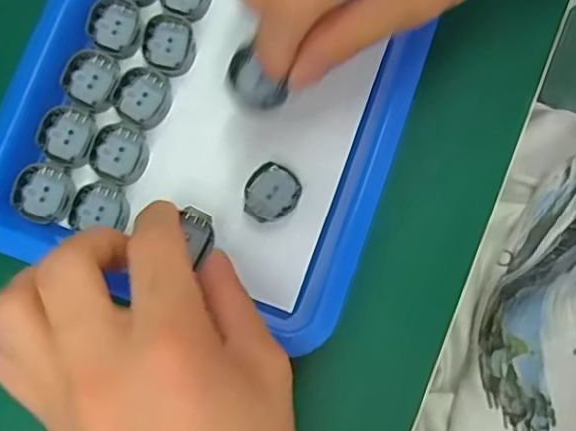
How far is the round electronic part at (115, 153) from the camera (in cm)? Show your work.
Edge pixels: (127, 124), (103, 177)
Physical size: about 2.8 cm
Apparent size = sqrt((127 - 103)^2 + (177 - 124)^2) = 58 px
Focal length: about 570 px
Distance = focal length * physical size / apparent size = 570 * 2.8 / 58 = 27.5 cm
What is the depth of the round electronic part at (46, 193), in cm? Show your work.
Edge pixels: (11, 193), (73, 193)
Physical size: about 2.9 cm
Apparent size = 73 - 11 = 62 px
Distance = focal length * physical size / apparent size = 570 * 2.9 / 62 = 26.7 cm
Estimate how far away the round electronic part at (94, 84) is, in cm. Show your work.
Edge pixels: (100, 51), (81, 105)
Physical size: about 2.8 cm
Apparent size = sqrt((100 - 81)^2 + (105 - 51)^2) = 57 px
Distance = focal length * physical size / apparent size = 570 * 2.8 / 57 = 28.0 cm
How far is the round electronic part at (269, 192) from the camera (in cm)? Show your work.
Edge pixels: (272, 161), (272, 222)
Physical size: about 2.9 cm
Apparent size = 222 - 161 = 61 px
Distance = focal length * physical size / apparent size = 570 * 2.9 / 61 = 27.1 cm
